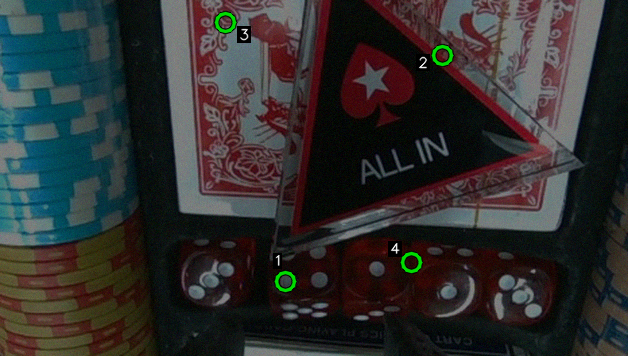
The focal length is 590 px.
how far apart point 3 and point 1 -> 6.3 cm
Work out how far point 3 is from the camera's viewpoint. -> 12.6 cm
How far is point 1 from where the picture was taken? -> 14.7 cm
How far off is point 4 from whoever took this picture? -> 14.5 cm
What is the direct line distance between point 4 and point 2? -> 5.2 cm
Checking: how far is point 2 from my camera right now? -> 11.8 cm
